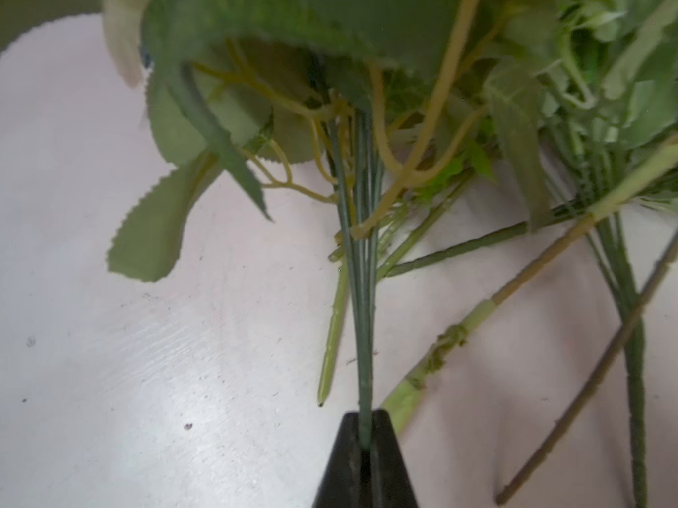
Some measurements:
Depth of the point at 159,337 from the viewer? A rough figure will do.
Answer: 7 inches
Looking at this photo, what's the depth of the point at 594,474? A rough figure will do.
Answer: 6 inches
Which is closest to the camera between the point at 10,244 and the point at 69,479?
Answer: the point at 69,479
